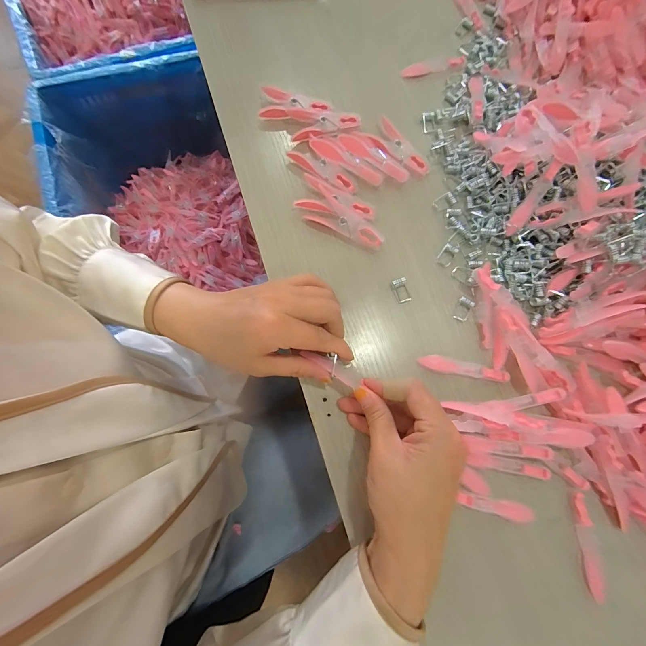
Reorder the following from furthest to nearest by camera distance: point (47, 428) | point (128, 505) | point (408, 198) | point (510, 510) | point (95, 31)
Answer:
1. point (95, 31)
2. point (408, 198)
3. point (510, 510)
4. point (128, 505)
5. point (47, 428)

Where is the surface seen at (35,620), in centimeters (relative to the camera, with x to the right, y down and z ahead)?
(-12.9, 13.3, 14.5)

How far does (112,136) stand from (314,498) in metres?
1.00

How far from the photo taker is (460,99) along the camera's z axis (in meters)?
0.36

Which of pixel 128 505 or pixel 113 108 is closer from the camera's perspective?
pixel 128 505

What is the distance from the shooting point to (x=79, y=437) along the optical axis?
0.623 ft

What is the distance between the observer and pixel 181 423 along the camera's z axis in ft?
0.91

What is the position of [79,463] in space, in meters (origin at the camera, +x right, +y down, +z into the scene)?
(-0.146, 0.084, 0.195)

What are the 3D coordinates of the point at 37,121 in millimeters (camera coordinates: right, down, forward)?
(-640, -453, 728)

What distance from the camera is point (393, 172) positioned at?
0.33 metres

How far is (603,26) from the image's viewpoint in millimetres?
367

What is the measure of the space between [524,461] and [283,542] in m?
0.31

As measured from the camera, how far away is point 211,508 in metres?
0.30

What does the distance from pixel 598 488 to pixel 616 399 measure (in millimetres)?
75

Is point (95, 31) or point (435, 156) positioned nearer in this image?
point (435, 156)

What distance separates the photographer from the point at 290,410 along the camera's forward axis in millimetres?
514

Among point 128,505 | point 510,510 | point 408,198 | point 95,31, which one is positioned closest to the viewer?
point 128,505

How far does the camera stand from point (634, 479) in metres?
0.26

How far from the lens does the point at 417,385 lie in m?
0.23

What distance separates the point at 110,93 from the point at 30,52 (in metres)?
0.20

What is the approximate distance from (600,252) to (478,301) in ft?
0.35

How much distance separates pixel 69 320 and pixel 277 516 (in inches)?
12.79

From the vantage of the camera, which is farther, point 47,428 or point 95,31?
point 95,31
